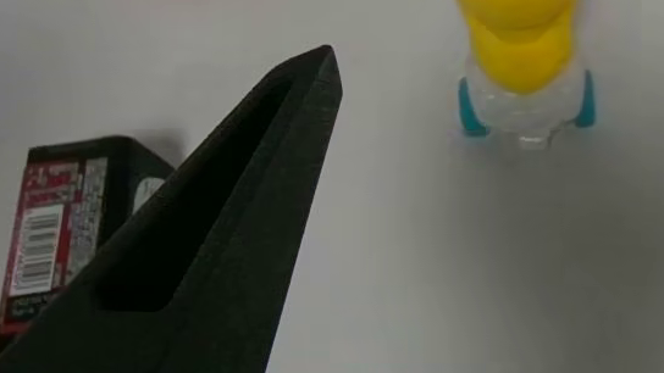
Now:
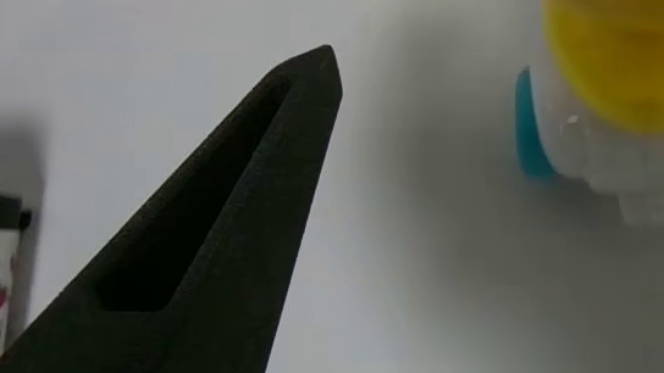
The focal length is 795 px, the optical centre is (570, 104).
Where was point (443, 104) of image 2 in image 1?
[419, 110]
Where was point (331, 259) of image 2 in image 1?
[355, 197]
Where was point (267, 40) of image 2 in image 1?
hidden
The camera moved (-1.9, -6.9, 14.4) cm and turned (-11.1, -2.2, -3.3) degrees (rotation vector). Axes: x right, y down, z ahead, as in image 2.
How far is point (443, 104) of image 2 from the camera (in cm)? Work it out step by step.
Match in image 1: (419, 110)
Lens distortion: small
Corrected for the turn = (419, 110) rotated by (11.1, 2.2, 3.3) degrees = (452, -53)
Disparity in y = -53 - 104 = -157 px
Pixels from centre = -53 - 104 = -157 px
Depth = (focal length × move down - pixels from centre × move ahead) / disparity = (795 × (-6.9) - (-157) × 14.4) / (-157) = (-5485.5 - (-2260.8)) / (-157) = -3224.7 / (-157) = 20.5 cm
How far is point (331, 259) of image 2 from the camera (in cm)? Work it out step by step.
Match in image 1: (355, 197)
Lens distortion: small
Corrected for the turn = (355, 197) rotated by (11.1, 2.2, 3.3) degrees = (387, 31)
Disparity in y = 31 - 259 = -228 px
Pixels from centre = 31 - 104 = -73 px
Depth = (focal length × move down - pixels from centre × move ahead) / disparity = (795 × (-6.9) - (-73) × 14.4) / (-228) = (-5485.5 - (-1051.2)) / (-228) = -4434.3 / (-228) = 19.4 cm
